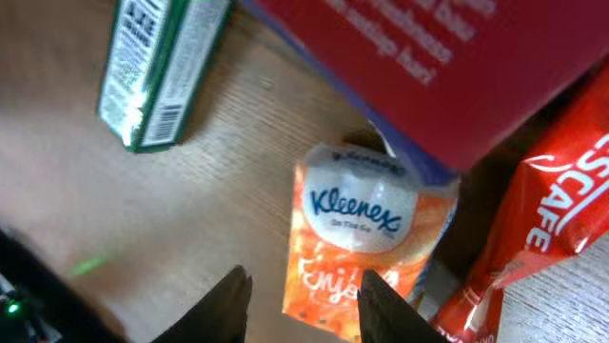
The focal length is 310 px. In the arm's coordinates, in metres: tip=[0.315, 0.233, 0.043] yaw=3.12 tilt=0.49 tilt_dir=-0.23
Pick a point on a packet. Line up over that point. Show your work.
Packet: pixel (368, 219)
Where the gripper would land: (325, 252)
Error right in the image ≈ 0.014 m
Error up in the image ≈ 0.015 m
Image right, in the arm's axes = (cos(yaw), sin(yaw)) = (cos(3.12), sin(3.12)) = (-1.000, 0.022)
Image up, in the arm's axes = (-sin(yaw), cos(yaw)) = (-0.022, -1.000)
Move = error right × image right + error up × image up = 0.014 × (-1.000, 0.022) + 0.015 × (-0.022, -1.000) = (-0.014, -0.015) m
Target = tip + move = (0.315, 0.233) + (-0.014, -0.015) = (0.301, 0.218) m
Length of the move = √((-0.014)² + (-0.015)²) = 0.021 m
Already lined up (within 0.02 m)? 0.021 ≥ 0.02, so no
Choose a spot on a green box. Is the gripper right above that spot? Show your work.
Green box: pixel (166, 30)
Where the gripper would land: (325, 252)
Error right in the image ≈ -0.075 m
Error up in the image ≈ 0.076 m
Image right, in the arm's axes = (cos(yaw), sin(yaw)) = (cos(3.12), sin(3.12)) = (-1.000, 0.022)
Image up, in the arm's axes = (-sin(yaw), cos(yaw)) = (-0.022, -1.000)
Move = error right × image right + error up × image up = -0.075 × (-1.000, 0.022) + 0.076 × (-0.022, -1.000) = (0.073, -0.078) m
Target = tip + move = (0.315, 0.233) + (0.073, -0.078) = (0.388, 0.155) m
Length of the move = √(0.073² + (-0.078)²) = 0.107 m
Lined up (within 0.02 m)? 0.107 ≥ 0.02, so no
